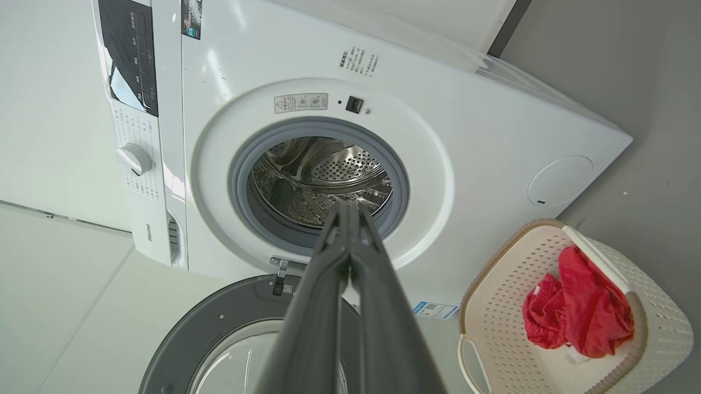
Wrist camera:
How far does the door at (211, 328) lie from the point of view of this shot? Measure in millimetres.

~552 millimetres

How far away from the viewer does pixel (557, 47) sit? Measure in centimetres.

~69.5 centimetres

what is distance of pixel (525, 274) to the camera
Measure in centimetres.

~54.3 centimetres

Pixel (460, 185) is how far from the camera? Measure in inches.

~19.8 inches

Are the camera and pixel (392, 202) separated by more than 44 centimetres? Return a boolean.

true

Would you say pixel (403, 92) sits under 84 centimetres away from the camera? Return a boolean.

true

